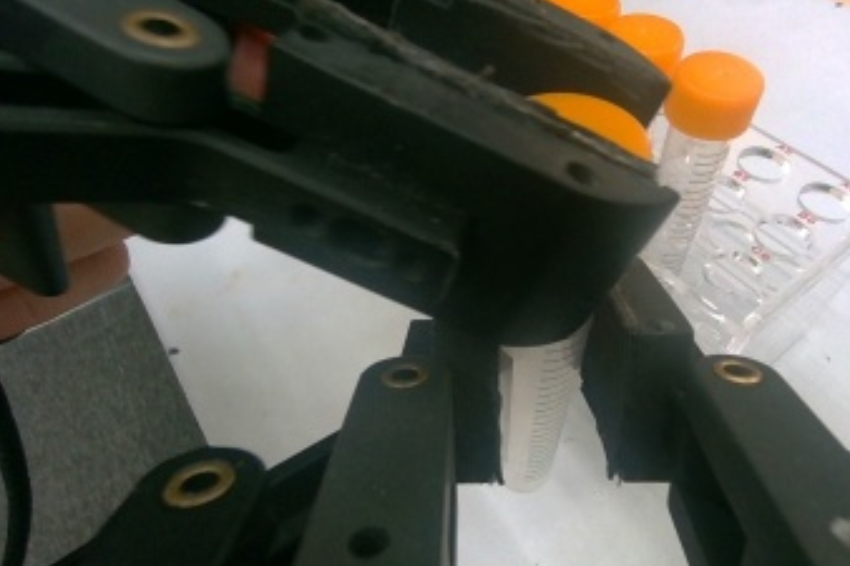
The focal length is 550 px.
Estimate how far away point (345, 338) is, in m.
0.227
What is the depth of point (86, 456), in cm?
86.6
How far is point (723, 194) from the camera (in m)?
0.177
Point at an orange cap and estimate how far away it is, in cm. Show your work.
Position in the image: (717, 81)
Endpoints: (700, 136), (727, 55)
Span in pixels = √((727 - 700)² + (136 - 55)²) = 85 px
Real span ≈ 2.1 cm
Distance = focal length · real span / span in pixels = 550 · 2.1 / 85 = 13.6 cm
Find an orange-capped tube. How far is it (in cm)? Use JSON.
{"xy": [650, 33], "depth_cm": 13.6}
